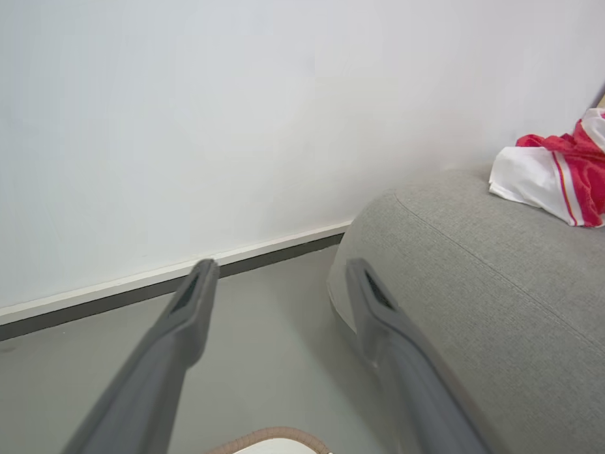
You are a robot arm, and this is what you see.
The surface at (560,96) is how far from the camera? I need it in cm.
112.8 centimeters
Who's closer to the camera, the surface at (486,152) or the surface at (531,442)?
The surface at (531,442)
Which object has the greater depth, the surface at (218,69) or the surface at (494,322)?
The surface at (218,69)
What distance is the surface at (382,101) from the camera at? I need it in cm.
68.3 centimeters
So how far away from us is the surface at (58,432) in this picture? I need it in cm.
40.0 centimeters
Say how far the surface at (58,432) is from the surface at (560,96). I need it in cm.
159.9 centimeters
